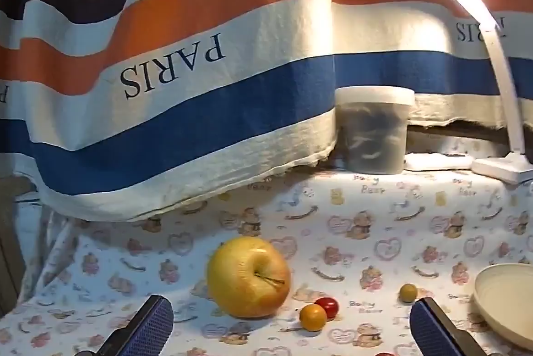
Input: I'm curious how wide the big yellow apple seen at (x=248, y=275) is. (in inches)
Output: 3.4 inches
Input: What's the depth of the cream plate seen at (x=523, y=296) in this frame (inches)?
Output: 10.5 inches
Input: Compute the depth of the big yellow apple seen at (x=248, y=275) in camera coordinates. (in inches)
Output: 10.6 inches
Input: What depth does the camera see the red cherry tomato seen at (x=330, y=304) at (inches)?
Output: 11.6 inches
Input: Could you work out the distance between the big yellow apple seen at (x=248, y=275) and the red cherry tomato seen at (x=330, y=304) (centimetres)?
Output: 9.5 centimetres
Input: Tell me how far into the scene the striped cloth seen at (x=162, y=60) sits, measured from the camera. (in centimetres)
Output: 25.8 centimetres
